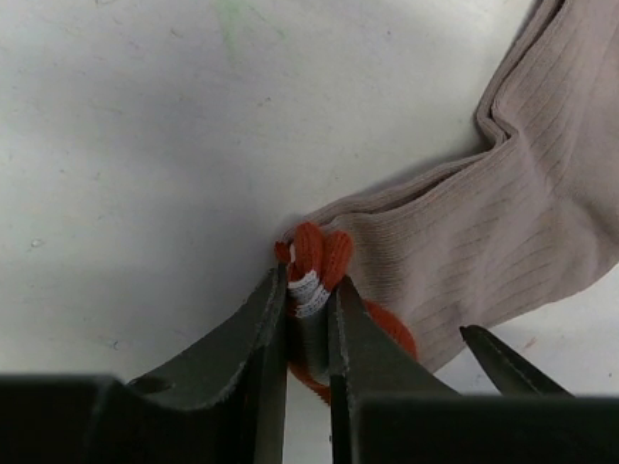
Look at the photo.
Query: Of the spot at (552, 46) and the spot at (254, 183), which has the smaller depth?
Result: The spot at (254, 183)
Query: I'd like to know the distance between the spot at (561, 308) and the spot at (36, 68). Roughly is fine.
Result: 0.21 m
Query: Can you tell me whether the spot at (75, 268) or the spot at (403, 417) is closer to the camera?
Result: The spot at (403, 417)
